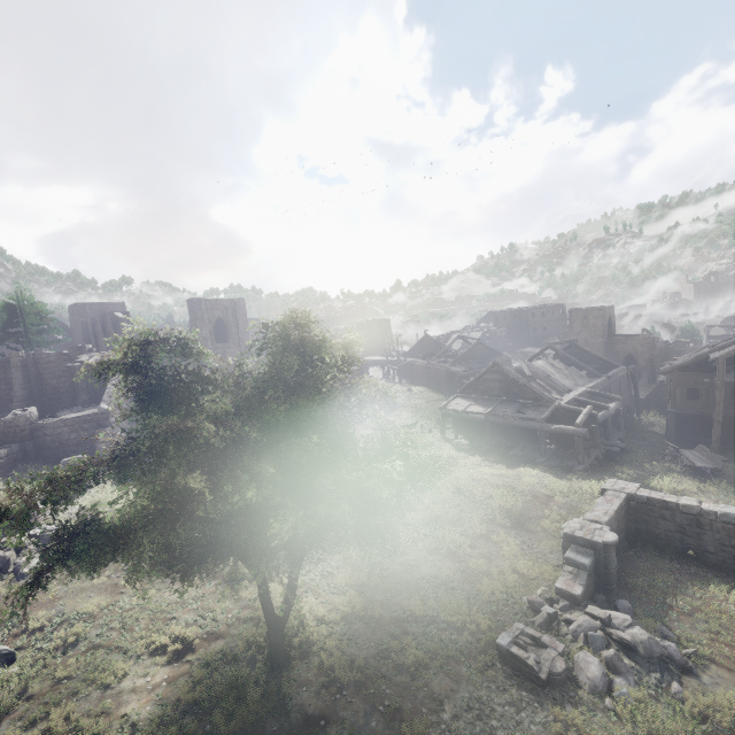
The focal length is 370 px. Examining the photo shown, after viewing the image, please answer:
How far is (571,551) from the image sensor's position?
13516 mm

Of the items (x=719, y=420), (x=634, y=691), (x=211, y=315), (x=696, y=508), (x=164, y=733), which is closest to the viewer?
(x=164, y=733)

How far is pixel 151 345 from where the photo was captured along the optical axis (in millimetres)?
7910

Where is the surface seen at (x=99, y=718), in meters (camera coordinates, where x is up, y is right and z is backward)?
(-8.49, -6.49, -8.89)

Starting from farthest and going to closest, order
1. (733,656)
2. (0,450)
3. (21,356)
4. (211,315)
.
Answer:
(211,315) → (21,356) → (0,450) → (733,656)

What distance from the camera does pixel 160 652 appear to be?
10.8 metres

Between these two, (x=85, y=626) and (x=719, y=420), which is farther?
(x=719, y=420)

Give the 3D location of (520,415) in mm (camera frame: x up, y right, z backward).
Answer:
(-3498, 11251, -26969)

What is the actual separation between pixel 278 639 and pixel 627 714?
9.06 m

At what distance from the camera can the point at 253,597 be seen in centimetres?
1295

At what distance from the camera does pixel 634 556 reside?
15.5 metres

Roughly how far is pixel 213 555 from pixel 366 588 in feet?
29.0

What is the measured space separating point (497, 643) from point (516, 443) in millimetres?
18512

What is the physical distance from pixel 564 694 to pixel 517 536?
7610 mm

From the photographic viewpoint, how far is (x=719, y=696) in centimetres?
936

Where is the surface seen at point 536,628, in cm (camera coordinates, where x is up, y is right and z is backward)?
(-826, 536, -1162)

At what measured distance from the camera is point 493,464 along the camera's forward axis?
26078mm

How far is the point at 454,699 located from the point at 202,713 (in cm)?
623

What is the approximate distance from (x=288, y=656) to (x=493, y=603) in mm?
6950

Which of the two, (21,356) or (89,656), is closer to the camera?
(89,656)

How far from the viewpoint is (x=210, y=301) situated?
39.3 m

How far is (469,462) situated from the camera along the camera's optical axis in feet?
85.7

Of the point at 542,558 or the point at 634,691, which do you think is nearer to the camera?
the point at 634,691
